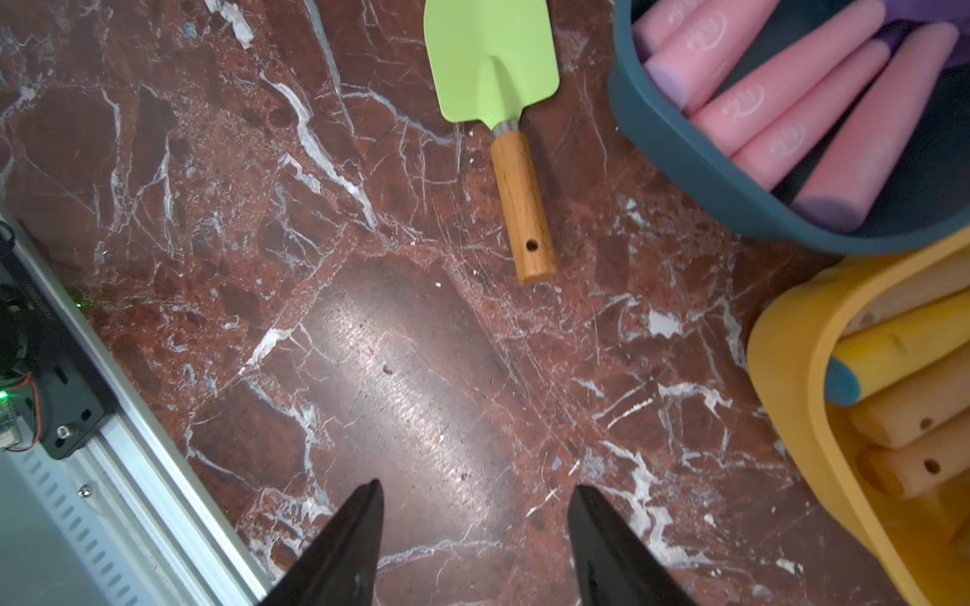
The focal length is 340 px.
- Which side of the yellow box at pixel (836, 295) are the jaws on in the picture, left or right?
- Left
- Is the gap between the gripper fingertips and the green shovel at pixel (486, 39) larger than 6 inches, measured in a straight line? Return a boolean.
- True
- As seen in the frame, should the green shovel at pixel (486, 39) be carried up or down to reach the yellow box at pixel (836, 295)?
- Down
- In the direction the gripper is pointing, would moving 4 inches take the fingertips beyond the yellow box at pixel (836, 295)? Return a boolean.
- True
